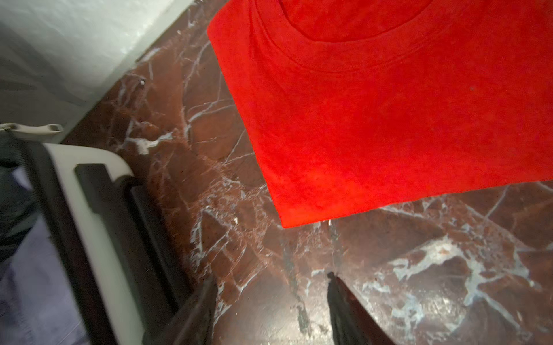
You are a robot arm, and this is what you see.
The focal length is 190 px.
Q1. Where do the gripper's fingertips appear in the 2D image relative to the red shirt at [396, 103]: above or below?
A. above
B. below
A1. B.

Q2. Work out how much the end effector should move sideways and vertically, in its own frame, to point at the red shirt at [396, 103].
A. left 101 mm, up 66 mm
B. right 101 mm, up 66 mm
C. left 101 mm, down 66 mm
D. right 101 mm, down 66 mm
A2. B.

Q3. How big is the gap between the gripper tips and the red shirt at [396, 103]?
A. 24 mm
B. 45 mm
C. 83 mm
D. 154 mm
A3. D.

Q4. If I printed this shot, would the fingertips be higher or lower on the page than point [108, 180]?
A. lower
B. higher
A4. A.

